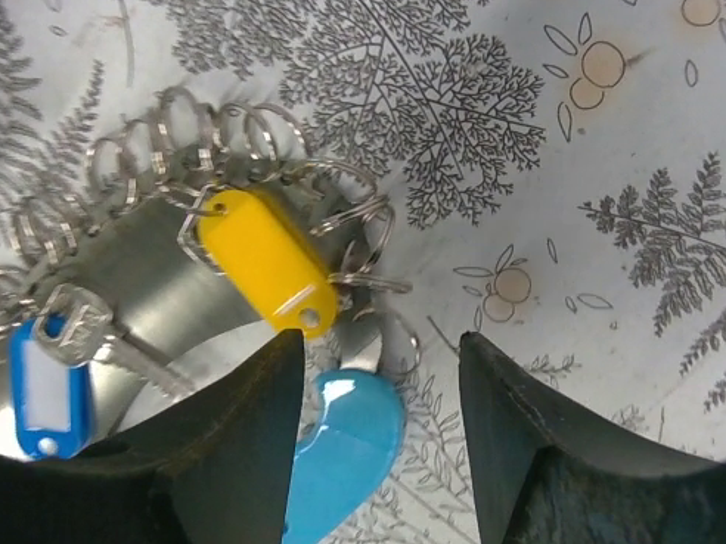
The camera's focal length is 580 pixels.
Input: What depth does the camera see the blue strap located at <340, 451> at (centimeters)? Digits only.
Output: 17.2
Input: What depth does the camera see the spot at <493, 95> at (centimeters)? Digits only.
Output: 14.5
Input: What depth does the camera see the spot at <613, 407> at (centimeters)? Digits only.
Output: 15.7
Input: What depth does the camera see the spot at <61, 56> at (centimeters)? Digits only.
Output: 16.9
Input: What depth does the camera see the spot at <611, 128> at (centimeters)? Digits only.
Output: 14.0
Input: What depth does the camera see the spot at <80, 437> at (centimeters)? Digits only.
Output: 18.6
